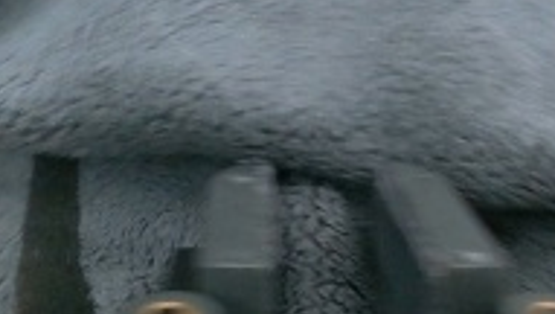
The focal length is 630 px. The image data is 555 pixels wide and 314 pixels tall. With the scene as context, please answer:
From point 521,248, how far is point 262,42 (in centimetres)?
5.0

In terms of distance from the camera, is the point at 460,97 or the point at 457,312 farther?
the point at 460,97

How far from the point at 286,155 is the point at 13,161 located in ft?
0.15

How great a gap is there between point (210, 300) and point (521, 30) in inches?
2.62

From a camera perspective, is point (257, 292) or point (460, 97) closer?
point (257, 292)

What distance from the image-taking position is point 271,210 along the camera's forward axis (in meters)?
0.08

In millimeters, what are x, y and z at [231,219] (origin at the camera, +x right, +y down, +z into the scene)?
(-6, 8, 79)

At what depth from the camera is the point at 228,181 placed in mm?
88

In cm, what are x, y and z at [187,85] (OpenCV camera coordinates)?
(-1.3, -1.0, 9.2)

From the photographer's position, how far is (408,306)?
7.5 cm

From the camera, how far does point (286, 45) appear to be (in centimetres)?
10.0

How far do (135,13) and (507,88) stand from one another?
59mm

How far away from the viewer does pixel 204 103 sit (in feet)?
0.30

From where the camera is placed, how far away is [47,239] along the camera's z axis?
97 millimetres

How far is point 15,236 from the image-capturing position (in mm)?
99

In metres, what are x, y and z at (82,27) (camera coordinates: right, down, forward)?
(-0.032, -0.021, 0.103)

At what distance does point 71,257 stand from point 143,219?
0.01m

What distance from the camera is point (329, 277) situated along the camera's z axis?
87 mm

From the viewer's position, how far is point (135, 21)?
103 millimetres

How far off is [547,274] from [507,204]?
0.01 meters

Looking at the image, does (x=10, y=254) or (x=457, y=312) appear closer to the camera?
(x=457, y=312)
